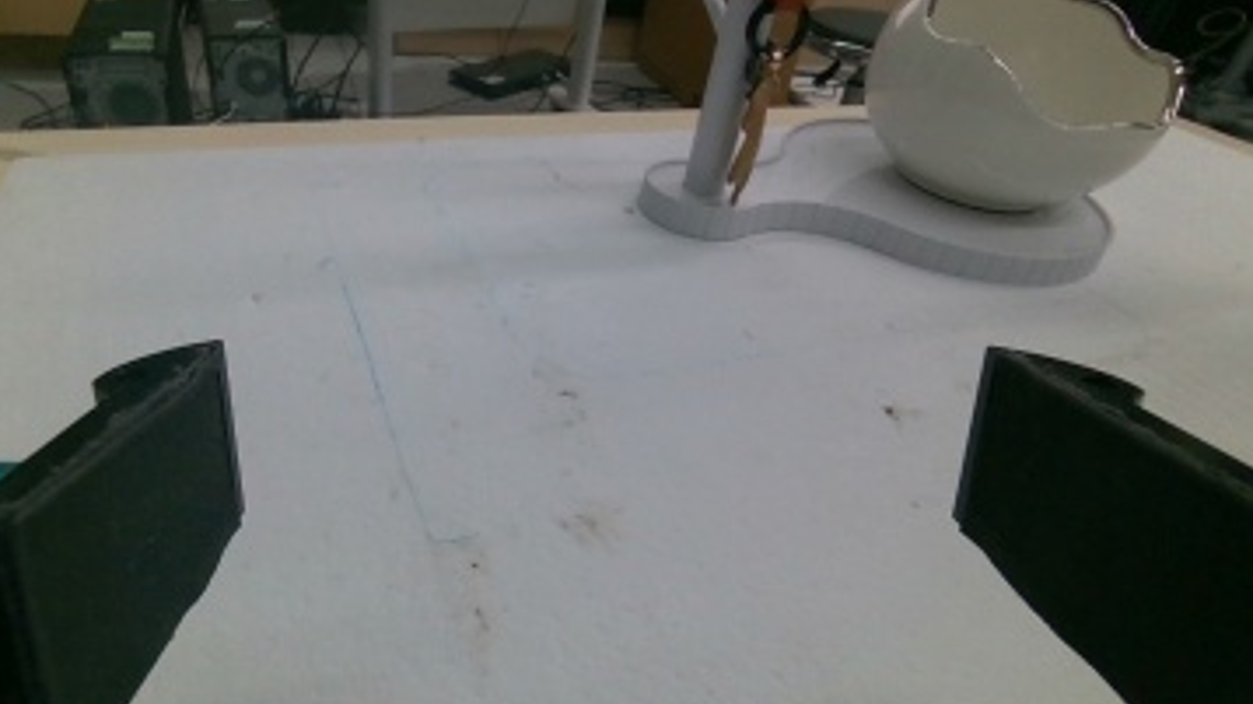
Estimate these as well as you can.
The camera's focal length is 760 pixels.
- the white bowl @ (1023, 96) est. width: 12.7 cm
